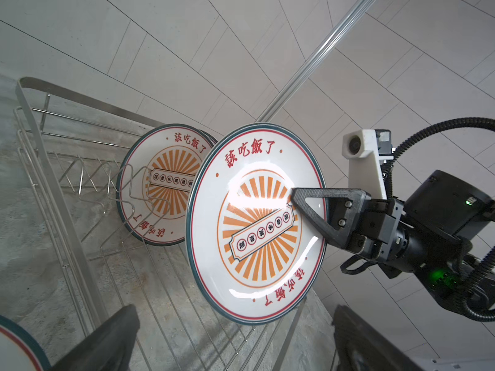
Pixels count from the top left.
If we only count the gripper's forward direction, how far is the plate at (256, 250) from the fingertips (mm)? Answer: 93
Find the left/right offset of the plate at (256, 250) relative to the tips of the gripper. Use mm. Answer: 22 right
